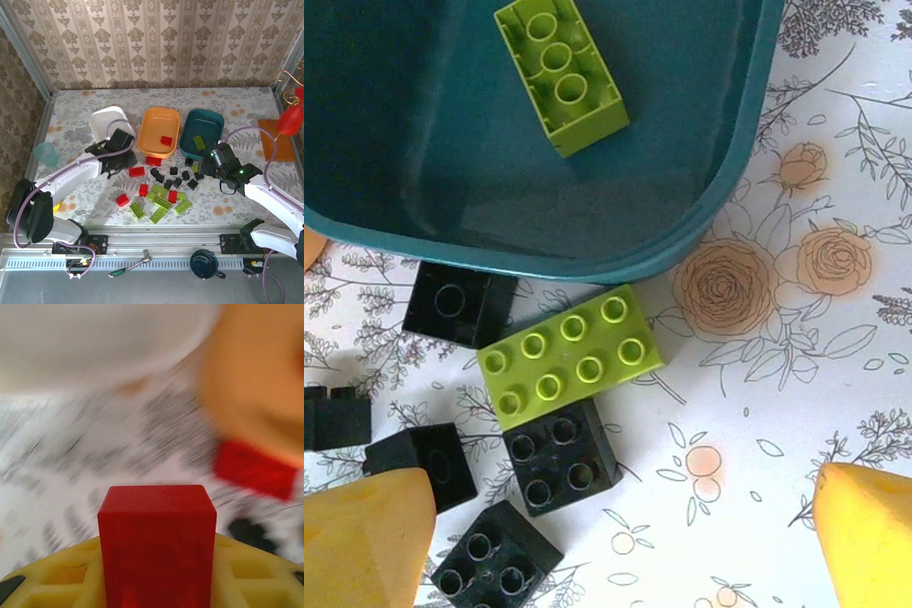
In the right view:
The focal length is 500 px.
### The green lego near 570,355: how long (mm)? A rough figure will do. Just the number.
64

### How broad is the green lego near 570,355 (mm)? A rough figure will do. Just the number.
32

